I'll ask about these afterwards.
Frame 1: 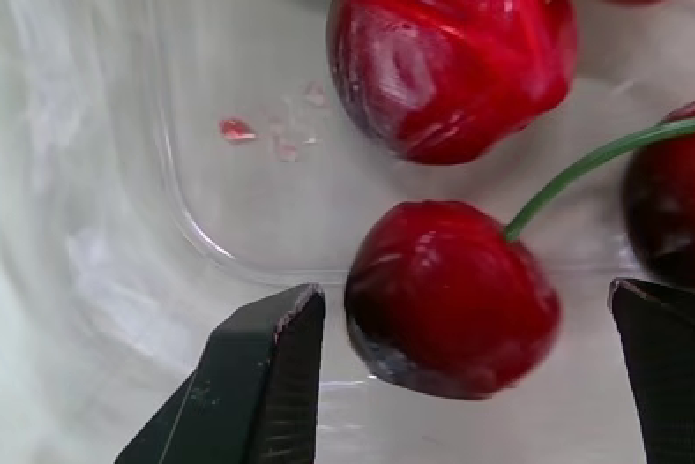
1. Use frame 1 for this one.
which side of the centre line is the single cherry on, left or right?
Right
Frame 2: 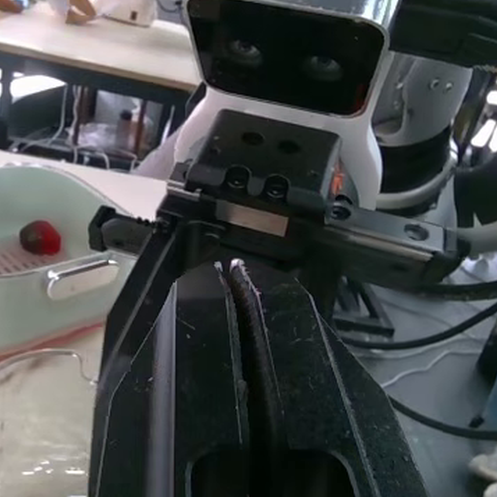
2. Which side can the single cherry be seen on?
Left
